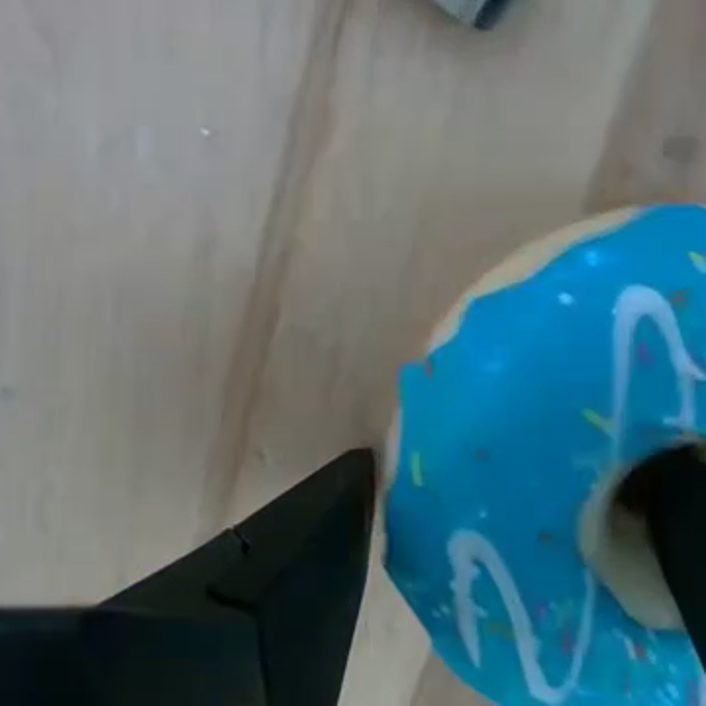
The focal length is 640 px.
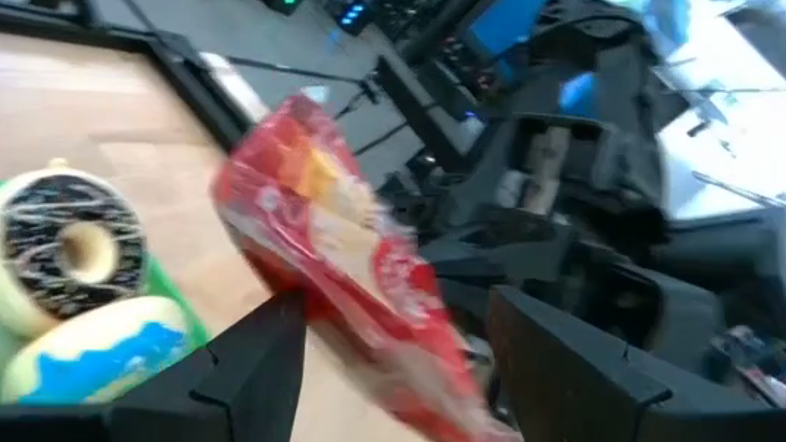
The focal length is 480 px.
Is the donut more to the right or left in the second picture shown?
left
